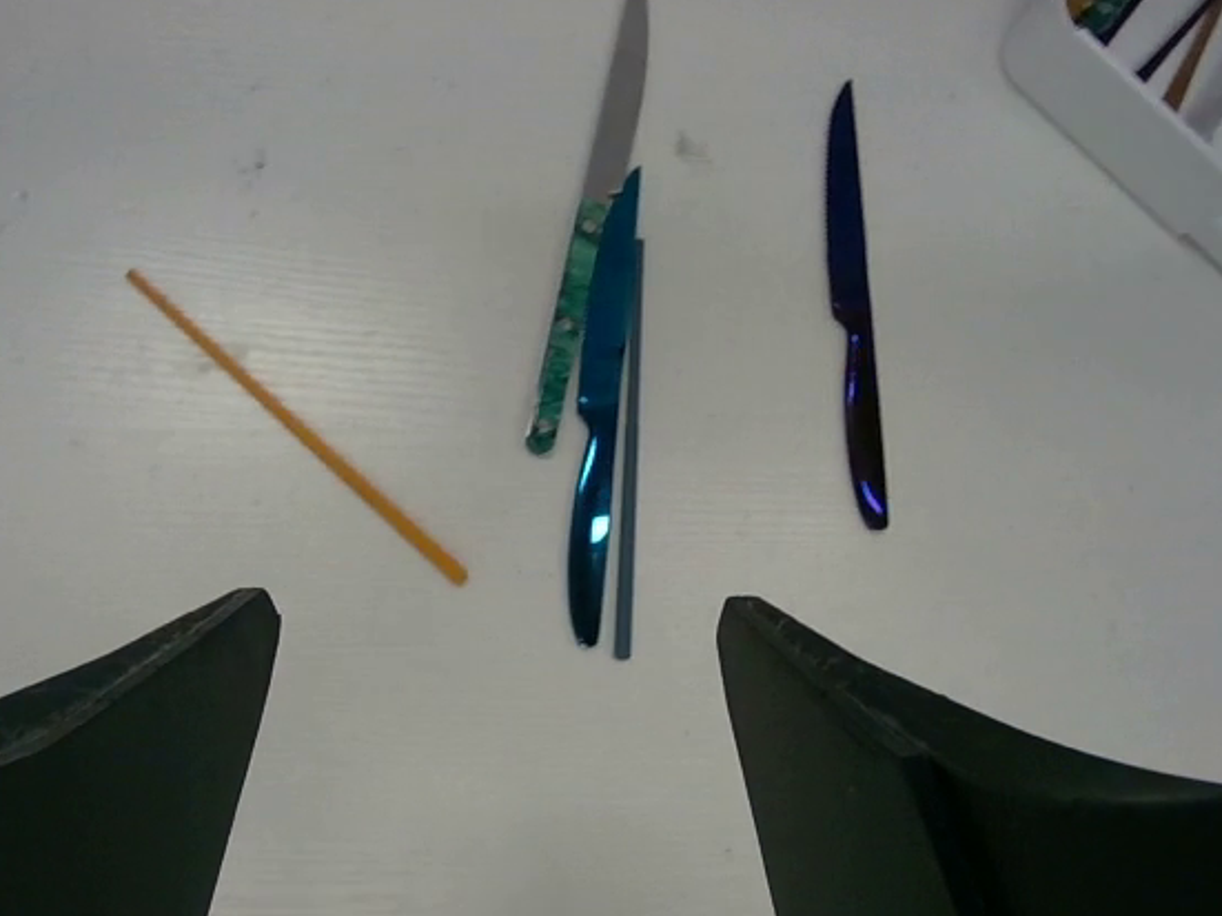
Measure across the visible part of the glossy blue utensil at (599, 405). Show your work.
True span ≈ 19.8 cm
Opposite edges: (577, 639), (620, 193)
Span in the image = √((620 - 577)² + (639 - 193)²) = 448 px
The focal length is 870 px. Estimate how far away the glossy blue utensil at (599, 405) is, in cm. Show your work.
Distance = focal length × true span / span in the image = 870 × 19.8 / 448 = 38.5 cm
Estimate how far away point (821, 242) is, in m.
0.403
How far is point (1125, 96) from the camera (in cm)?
39.3
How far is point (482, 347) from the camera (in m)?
0.374
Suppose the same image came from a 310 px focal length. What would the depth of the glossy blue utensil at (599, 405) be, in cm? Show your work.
Distance = focal length × true span / span in the image = 310 × 19.8 / 448 = 13.7 cm
